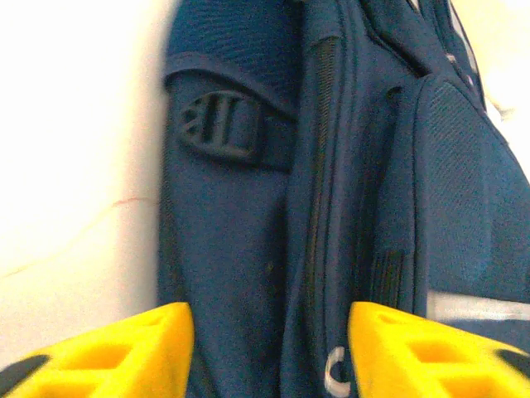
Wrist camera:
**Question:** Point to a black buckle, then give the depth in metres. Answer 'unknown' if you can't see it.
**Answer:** x=217, y=128, 0.162 metres

